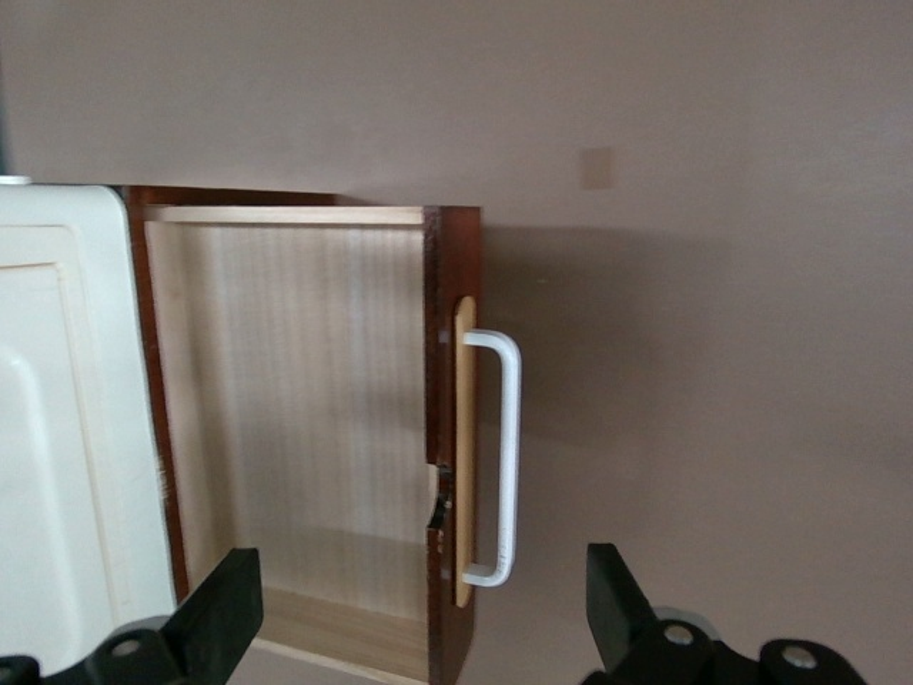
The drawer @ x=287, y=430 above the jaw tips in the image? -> yes
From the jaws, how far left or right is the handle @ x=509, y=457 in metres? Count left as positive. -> -0.044
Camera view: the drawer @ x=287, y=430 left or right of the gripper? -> left
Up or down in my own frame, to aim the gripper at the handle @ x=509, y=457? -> down
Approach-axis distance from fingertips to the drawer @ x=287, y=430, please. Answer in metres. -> 0.245
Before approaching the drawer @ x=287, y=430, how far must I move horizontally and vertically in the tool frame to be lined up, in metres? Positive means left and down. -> 0.116, 0.048
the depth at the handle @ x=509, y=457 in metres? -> 0.348
